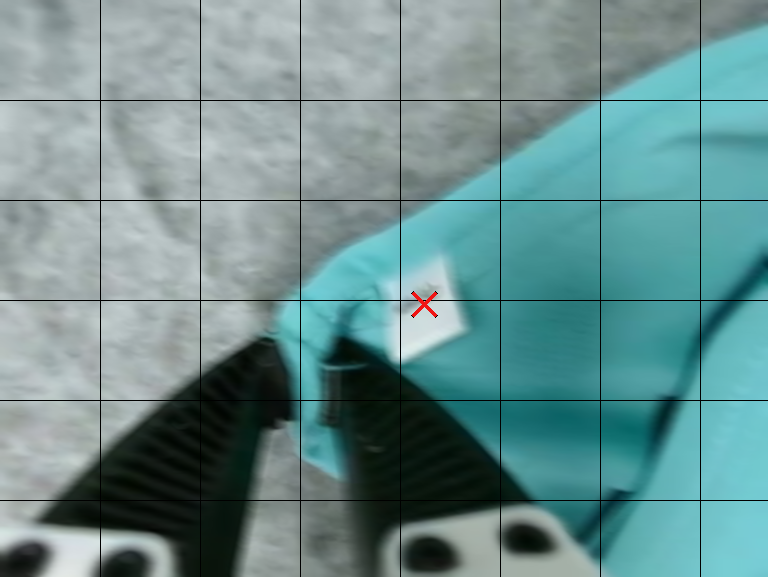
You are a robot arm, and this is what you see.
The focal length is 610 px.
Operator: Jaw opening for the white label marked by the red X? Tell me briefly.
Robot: In reality, the white label marked by the red X is 13 mm wide.
